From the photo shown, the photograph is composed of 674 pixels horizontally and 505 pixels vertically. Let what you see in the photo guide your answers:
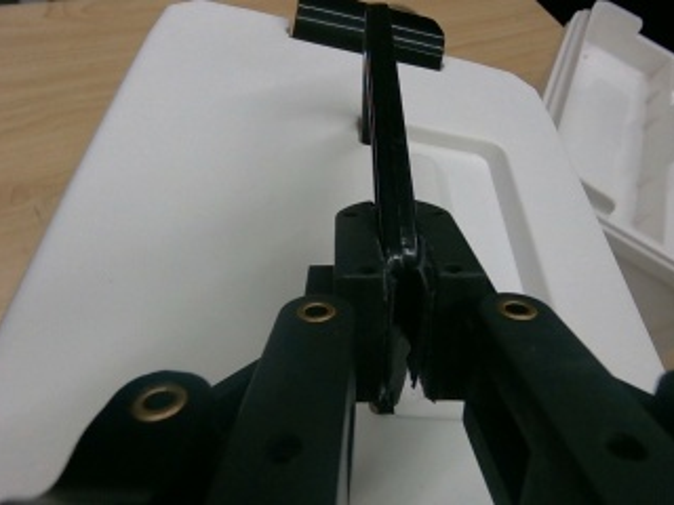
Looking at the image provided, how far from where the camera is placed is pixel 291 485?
0.152ft

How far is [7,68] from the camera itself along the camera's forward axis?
34.6 centimetres

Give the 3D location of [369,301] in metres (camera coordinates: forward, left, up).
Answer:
(0.083, -0.006, -0.009)

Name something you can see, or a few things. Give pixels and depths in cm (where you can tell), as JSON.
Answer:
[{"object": "black handle", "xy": [386, 148], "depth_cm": 11.4}, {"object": "white lid", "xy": [186, 234]}]

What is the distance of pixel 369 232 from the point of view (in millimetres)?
100

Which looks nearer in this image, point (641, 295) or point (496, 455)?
point (496, 455)

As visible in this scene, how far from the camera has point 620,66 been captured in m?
0.42

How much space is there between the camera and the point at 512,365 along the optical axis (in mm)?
62

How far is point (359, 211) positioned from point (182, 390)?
0.212ft

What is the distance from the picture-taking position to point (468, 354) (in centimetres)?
8.1

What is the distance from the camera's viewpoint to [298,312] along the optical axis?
76 millimetres

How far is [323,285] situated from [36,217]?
280mm

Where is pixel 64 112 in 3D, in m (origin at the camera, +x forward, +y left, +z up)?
(0.340, 0.198, 0.102)

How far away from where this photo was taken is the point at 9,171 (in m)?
0.31

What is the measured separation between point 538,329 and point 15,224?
1.057ft

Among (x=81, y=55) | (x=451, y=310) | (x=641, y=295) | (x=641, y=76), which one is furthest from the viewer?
(x=641, y=76)

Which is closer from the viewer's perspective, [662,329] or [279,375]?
[279,375]

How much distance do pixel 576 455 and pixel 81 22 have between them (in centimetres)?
46.5
